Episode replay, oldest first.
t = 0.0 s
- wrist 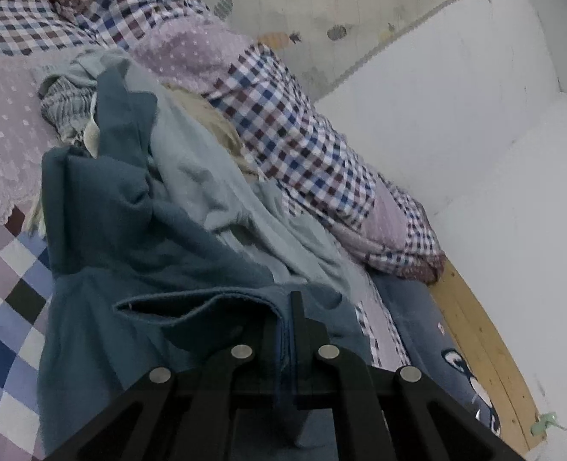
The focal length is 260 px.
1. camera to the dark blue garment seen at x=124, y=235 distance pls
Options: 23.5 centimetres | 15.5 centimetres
15.5 centimetres
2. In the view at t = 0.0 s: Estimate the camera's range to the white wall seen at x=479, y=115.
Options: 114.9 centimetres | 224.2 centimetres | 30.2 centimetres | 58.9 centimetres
114.9 centimetres
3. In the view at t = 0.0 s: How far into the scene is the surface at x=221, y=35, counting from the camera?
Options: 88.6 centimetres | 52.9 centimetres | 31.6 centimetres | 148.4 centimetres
52.9 centimetres
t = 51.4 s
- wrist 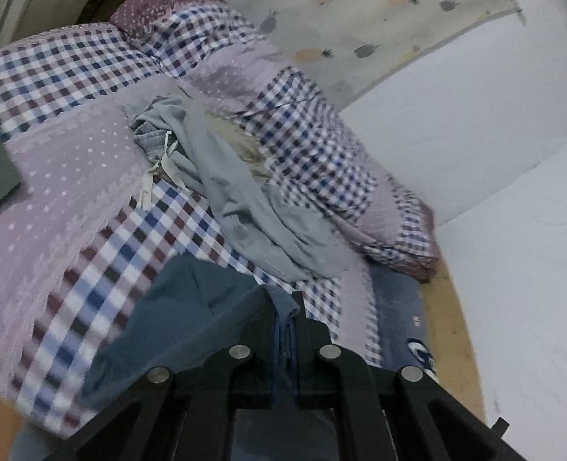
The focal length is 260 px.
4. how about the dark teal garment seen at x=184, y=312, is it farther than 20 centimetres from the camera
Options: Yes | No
Yes
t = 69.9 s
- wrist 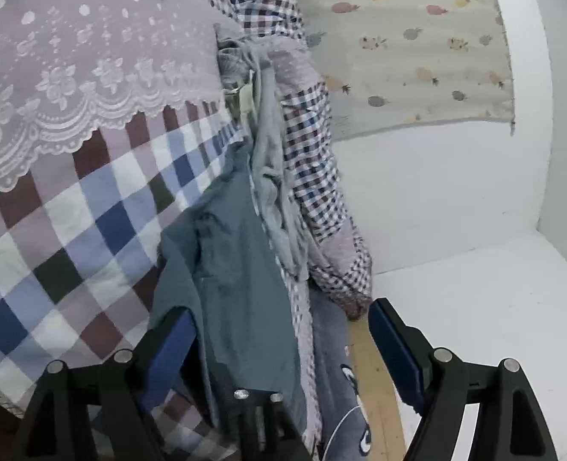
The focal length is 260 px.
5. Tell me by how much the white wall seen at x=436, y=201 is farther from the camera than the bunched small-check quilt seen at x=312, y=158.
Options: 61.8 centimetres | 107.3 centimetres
61.8 centimetres
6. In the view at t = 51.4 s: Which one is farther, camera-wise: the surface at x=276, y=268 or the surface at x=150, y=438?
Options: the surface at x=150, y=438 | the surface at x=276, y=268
the surface at x=276, y=268
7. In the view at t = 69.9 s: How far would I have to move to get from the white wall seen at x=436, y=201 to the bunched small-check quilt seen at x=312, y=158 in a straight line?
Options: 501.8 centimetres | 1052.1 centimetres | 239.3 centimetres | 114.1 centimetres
114.1 centimetres
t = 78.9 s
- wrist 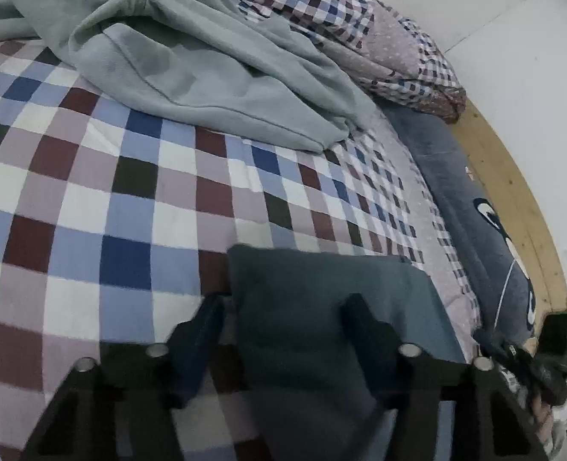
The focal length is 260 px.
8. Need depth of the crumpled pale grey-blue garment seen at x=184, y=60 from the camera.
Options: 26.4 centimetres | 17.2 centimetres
17.2 centimetres
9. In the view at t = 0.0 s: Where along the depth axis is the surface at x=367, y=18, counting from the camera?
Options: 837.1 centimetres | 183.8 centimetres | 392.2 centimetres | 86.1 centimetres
86.1 centimetres
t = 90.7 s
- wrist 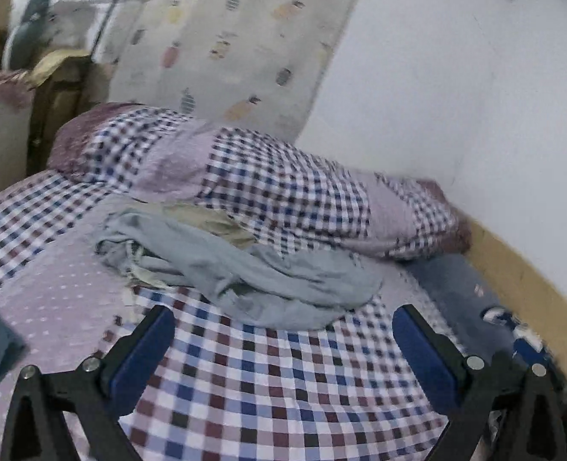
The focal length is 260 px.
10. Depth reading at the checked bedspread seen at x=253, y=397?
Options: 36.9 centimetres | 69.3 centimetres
36.9 centimetres
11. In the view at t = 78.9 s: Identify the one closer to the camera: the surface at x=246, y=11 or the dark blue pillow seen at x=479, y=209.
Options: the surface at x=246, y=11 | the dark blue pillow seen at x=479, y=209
the surface at x=246, y=11
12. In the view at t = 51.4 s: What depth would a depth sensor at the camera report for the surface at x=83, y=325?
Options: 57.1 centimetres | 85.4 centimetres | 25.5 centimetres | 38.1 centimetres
25.5 centimetres
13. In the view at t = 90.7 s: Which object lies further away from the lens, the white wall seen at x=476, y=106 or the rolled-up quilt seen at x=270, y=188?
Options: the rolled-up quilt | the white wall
the white wall
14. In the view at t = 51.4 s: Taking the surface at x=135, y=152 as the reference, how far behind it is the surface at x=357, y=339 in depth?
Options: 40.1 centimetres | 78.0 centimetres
40.1 centimetres
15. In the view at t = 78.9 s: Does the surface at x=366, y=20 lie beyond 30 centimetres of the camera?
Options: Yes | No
Yes
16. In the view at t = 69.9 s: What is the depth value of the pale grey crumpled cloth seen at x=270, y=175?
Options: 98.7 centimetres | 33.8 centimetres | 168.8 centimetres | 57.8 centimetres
57.8 centimetres
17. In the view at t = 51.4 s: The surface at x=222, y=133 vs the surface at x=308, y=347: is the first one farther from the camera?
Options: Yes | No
Yes
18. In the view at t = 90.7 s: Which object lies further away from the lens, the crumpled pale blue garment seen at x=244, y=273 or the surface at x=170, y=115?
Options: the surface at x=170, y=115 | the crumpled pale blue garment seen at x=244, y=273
the surface at x=170, y=115
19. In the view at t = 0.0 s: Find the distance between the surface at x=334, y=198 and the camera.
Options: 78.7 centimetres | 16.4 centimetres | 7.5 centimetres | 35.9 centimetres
78.7 centimetres
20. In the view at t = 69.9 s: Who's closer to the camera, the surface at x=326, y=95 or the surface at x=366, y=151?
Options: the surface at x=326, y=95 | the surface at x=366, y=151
the surface at x=326, y=95
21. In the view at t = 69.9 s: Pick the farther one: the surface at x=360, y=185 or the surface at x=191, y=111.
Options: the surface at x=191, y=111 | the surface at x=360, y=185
the surface at x=360, y=185
